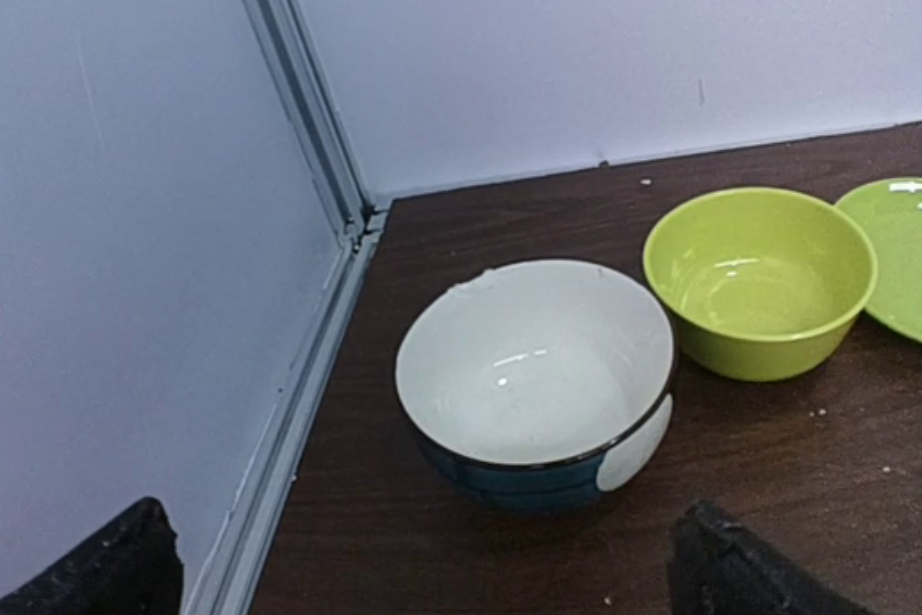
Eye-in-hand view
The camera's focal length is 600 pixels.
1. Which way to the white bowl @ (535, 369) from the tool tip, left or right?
right
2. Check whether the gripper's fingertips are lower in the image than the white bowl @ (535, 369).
yes
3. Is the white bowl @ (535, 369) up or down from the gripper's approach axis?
down
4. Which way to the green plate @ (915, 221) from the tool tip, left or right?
right
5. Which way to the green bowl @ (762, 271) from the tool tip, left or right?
right
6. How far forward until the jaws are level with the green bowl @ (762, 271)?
about 18.9 centimeters
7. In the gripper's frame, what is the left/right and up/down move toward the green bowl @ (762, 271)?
right: 18.0 centimeters; down: 5.0 centimeters
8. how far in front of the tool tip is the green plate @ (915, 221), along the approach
about 20.0 centimeters
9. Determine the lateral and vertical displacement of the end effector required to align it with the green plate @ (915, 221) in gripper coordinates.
right: 30.3 centimeters; down: 2.4 centimeters
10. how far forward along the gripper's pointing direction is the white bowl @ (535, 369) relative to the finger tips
about 15.6 centimeters
